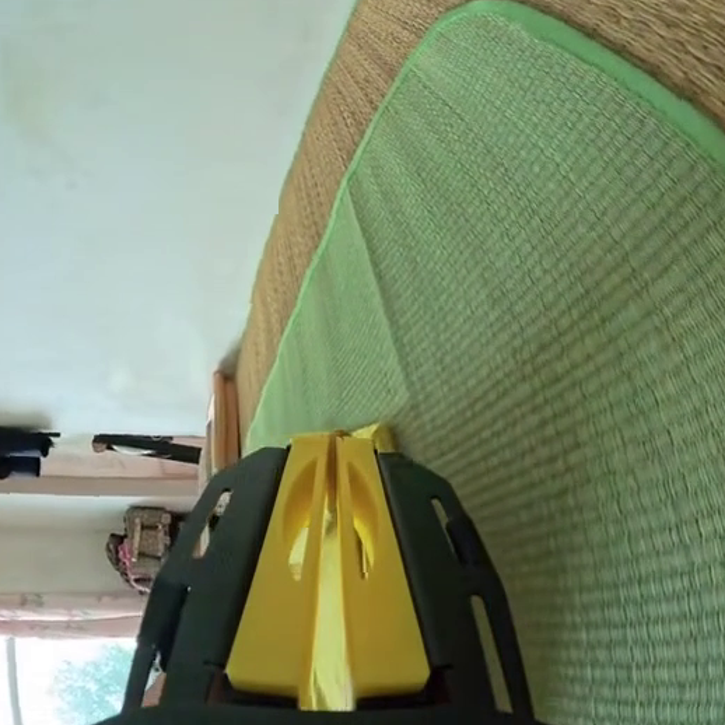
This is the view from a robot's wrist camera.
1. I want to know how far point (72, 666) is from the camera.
The camera's distance to point (72, 666) comes out to 250.6 centimetres.
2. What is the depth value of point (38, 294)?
The camera depth at point (38, 294) is 87.7 centimetres.
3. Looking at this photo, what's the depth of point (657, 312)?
The estimated depth of point (657, 312) from the camera is 13.3 centimetres.
